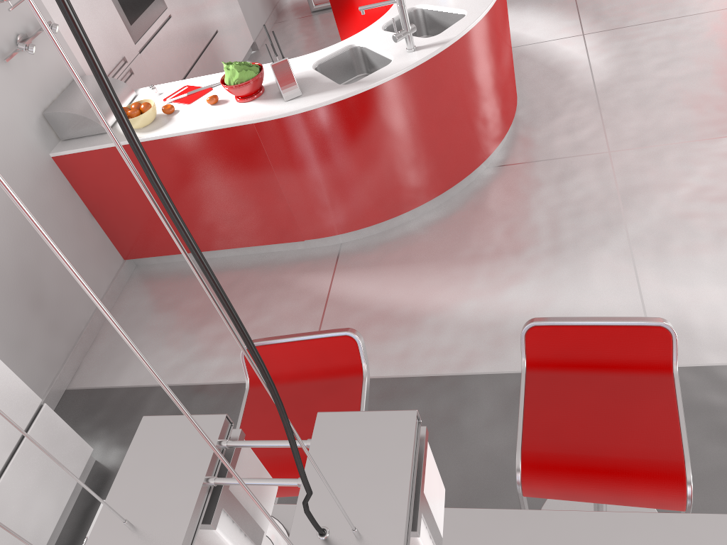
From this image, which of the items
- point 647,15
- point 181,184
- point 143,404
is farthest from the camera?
point 647,15

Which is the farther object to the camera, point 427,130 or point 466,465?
point 427,130

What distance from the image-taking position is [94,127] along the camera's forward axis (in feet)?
11.0

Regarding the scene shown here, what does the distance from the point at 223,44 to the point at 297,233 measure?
8.80ft

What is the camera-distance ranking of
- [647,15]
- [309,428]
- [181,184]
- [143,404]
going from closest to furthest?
[309,428]
[143,404]
[181,184]
[647,15]

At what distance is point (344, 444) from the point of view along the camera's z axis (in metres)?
0.58

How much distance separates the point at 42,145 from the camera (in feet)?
10.9

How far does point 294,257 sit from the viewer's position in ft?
11.9

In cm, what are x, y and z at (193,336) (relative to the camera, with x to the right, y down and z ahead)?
(-91, 34, 335)

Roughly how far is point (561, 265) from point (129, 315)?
7.86 ft

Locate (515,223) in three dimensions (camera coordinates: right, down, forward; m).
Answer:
(0.80, -0.26, 3.33)

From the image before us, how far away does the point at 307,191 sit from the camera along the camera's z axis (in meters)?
3.30

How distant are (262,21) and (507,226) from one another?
405 centimetres

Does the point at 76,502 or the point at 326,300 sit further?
the point at 326,300

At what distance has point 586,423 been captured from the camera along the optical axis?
161 centimetres

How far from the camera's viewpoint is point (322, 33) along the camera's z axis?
19.4ft

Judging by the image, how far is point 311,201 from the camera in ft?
11.0

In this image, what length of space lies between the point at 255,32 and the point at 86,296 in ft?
11.5

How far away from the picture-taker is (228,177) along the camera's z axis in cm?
330

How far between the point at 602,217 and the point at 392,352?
129 centimetres

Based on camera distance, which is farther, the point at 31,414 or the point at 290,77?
the point at 290,77

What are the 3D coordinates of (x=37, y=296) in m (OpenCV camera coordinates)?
(-1.66, 0.12, 3.21)

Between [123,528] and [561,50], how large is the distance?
463 centimetres
